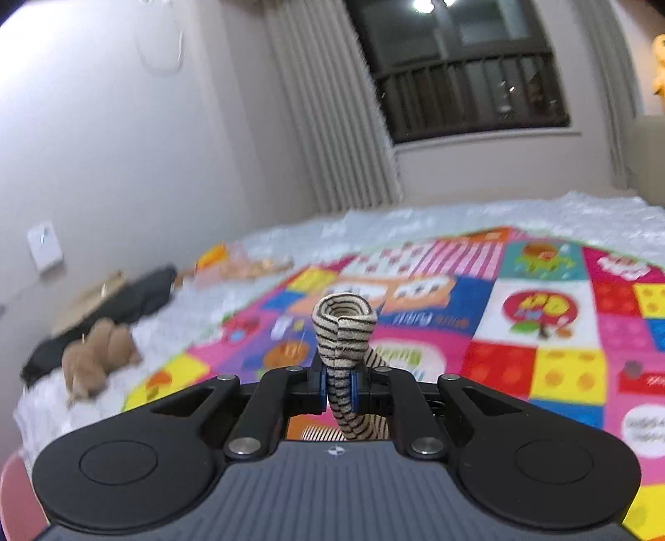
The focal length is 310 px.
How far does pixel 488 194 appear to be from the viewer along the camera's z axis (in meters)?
1.73

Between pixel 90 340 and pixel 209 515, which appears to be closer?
pixel 209 515

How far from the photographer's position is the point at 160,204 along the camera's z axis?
1.24 meters

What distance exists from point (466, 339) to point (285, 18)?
7.849 feet

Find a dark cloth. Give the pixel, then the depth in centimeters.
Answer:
(116, 308), 77.6 centimeters

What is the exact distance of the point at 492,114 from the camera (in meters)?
1.59

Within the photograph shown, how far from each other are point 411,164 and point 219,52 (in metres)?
1.44

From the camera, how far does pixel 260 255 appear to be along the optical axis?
1.10 m

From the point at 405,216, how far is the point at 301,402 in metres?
1.06

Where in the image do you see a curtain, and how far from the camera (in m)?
(324, 125), 1.919 m

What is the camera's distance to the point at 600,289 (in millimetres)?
380

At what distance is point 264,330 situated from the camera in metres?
0.58

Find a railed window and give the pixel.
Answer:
(466, 71)

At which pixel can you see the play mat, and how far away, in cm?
(520,316), 40.2 cm

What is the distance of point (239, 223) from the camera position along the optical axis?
1.65m

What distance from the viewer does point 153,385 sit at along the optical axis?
0.47 m

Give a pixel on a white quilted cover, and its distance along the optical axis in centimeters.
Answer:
(457,217), 92.8 centimeters

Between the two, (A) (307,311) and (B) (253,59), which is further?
(B) (253,59)

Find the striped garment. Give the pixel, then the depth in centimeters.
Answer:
(343, 333), 11.1 centimeters

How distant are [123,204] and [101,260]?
264 mm

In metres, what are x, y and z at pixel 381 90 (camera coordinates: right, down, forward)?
(0.317, -1.324, 1.833)

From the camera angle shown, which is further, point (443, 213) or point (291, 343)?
point (443, 213)

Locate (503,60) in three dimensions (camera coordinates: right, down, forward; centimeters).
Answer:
(106.5, -139.9, 137.1)
